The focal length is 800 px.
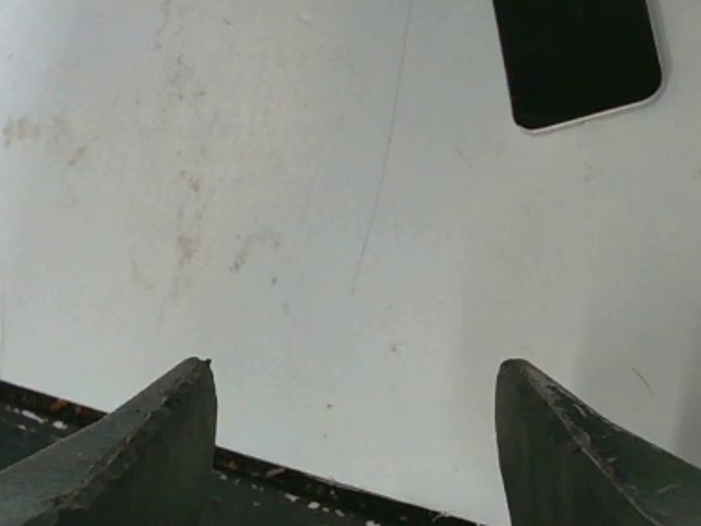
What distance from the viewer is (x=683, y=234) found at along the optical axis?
0.346m

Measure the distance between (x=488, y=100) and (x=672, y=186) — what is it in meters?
0.099

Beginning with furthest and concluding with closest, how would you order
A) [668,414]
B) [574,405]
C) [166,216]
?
[166,216] > [668,414] > [574,405]

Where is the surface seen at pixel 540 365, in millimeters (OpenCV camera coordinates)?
(87, 47, 363)

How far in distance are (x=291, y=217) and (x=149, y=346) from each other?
11.4 centimetres

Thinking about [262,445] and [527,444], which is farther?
[262,445]

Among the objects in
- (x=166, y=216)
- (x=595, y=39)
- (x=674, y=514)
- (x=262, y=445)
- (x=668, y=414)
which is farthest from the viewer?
(x=166, y=216)

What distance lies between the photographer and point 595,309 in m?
0.356

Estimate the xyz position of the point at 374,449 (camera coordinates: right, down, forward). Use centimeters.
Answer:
(1.2, 9.2, 38.9)

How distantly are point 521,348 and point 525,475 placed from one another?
0.829 feet

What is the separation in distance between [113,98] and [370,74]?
180 millimetres

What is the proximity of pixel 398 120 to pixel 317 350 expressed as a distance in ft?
0.418

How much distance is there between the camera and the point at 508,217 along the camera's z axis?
382 mm

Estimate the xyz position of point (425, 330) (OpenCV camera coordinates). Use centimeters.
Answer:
(3.7, 3.3, 38.9)

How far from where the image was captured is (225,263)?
1.470 ft

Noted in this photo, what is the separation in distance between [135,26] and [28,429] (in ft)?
0.863

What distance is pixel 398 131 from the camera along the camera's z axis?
0.416 m

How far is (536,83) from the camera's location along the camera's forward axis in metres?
0.381

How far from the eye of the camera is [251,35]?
18.51 inches

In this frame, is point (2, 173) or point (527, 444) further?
point (2, 173)

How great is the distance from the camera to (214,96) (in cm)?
47.4

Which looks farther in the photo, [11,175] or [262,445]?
[11,175]

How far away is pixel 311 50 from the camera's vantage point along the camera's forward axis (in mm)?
449
